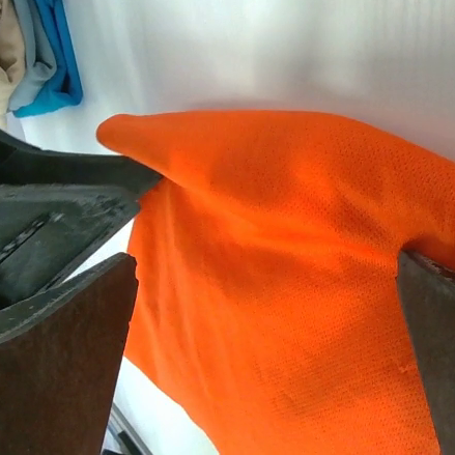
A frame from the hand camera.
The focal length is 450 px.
<question>For the orange t-shirt at (290,203), what's the left/right correction for the gripper?</question>
<answer>right by 0.3 inches</answer>
<question>How far does the hand need to go straight ahead to be even with the orange t-shirt at (290,203)?</question>
<answer>0.9 inches</answer>
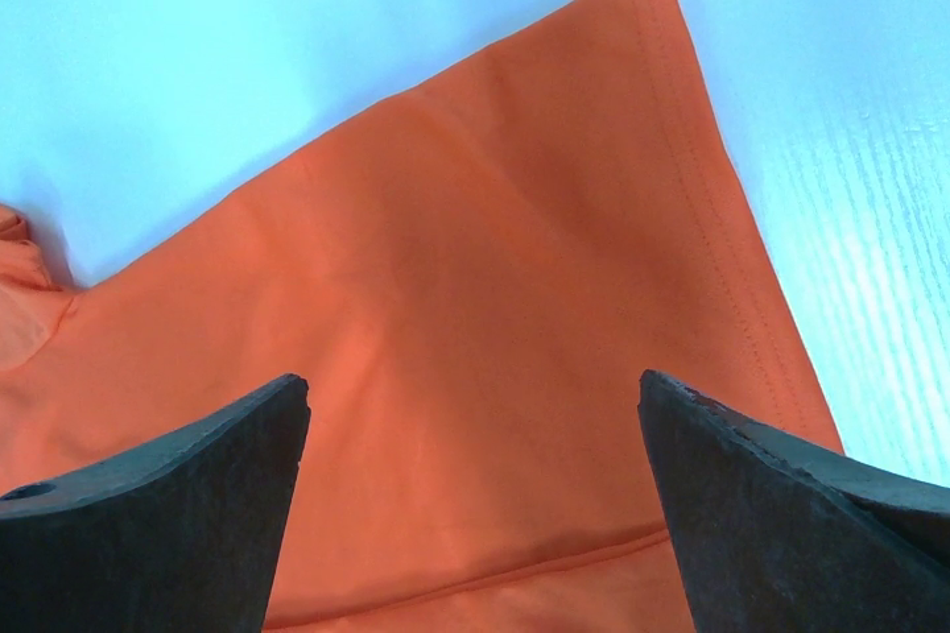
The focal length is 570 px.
<question>For the orange t-shirt at (495,251), what's the left/right correction for the gripper?</question>
<answer>right by 0.4 inches</answer>
<question>How far does the hand need to go straight ahead to be even with the orange t-shirt at (495,251)?
a) 8.6 inches
b) 5.6 inches
c) 13.0 inches
d) 3.7 inches</question>
<answer>d)</answer>
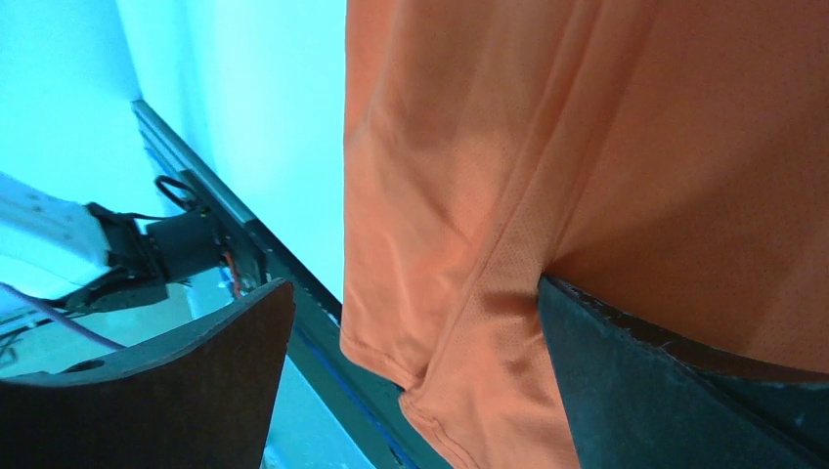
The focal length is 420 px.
<question>For the orange t-shirt at (589,136), what's the left/right correction for the gripper?
a) left by 1.9 inches
b) right by 1.9 inches</question>
<answer>b)</answer>
<question>How far does the hand need to go straight ahead to be even with the orange t-shirt at (589,136)?
a) 0.5 inches
b) 1.1 inches</question>
<answer>a)</answer>
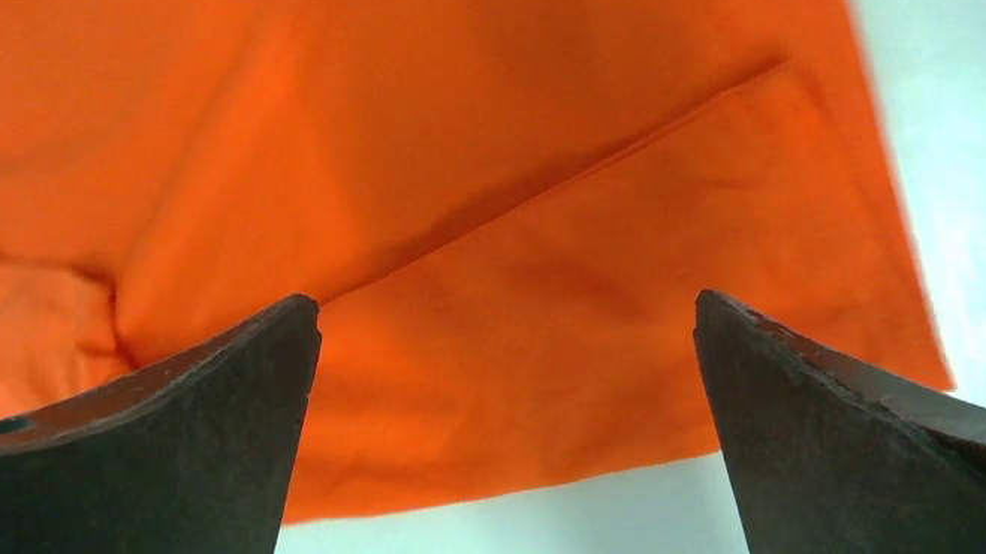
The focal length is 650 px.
<question>For the orange t-shirt at (461,102), what's the left/right correction for the gripper?</question>
<answer>left by 0.7 inches</answer>
<question>How far does the hand need to go straight ahead to be even with the orange t-shirt at (461,102)?
a) 5.0 inches
b) 2.8 inches
c) 8.9 inches</question>
<answer>a)</answer>
